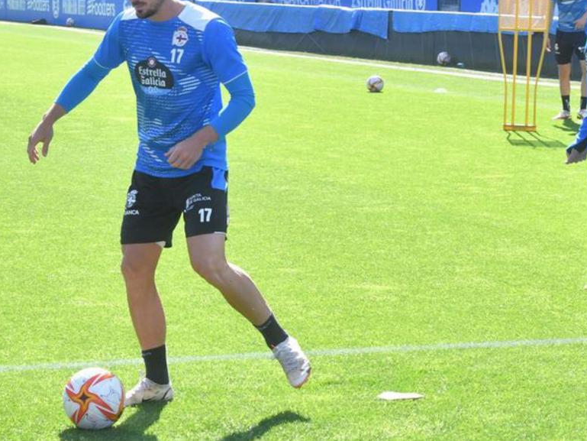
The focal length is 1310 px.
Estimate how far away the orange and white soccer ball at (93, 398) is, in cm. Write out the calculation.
Edges: (93, 367), (93, 430)
Physical size ≈ 25.4 cm
Apparent size = 430 - 367 = 63 px
Depth = focal length · physical size / apparent size = 1310 · 25.4 / 63 = 528.2 cm
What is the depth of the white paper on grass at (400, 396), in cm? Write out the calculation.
Edges: (377, 395), (422, 398)
Physical size ≈ 19.7 cm
Apparent size = √((422 - 377)² + (398 - 395)²) = 45 px
Depth = focal length · physical size / apparent size = 1310 · 19.7 / 45 = 573.5 cm
